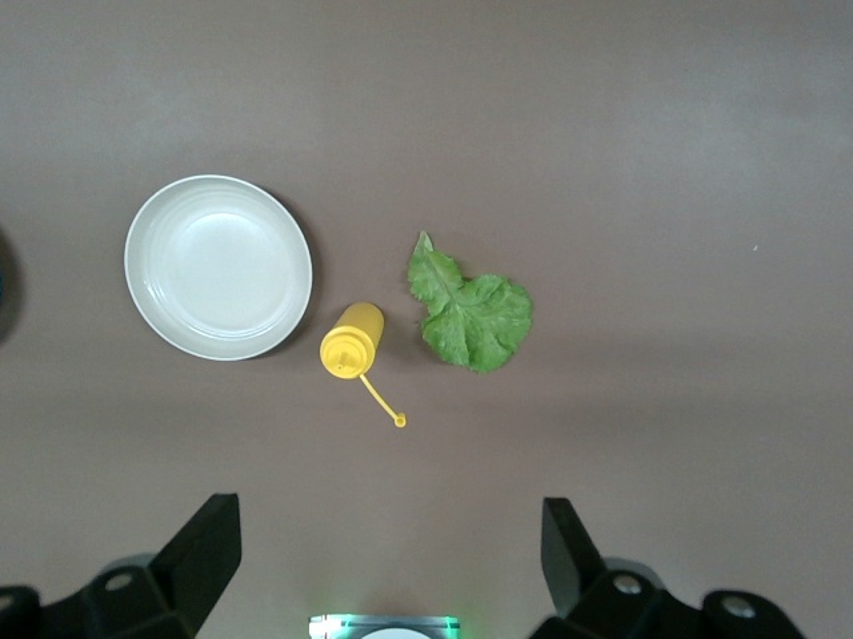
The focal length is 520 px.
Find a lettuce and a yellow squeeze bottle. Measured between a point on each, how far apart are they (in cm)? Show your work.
Lettuce: pixel (475, 325), depth ~ 57.4 cm
Yellow squeeze bottle: pixel (348, 349), depth ~ 43.6 cm
Offset across the image ~ 12.0 cm
Depth offset = 57.4 - 43.6 = 13.8 cm
Straight-line distance = sqrt(offset across the image**2 + depth offset**2) = sqrt(12.0**2 + 13.8**2) = 18.3 cm
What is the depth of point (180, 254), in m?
0.558
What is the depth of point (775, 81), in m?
0.534
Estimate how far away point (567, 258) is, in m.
0.572
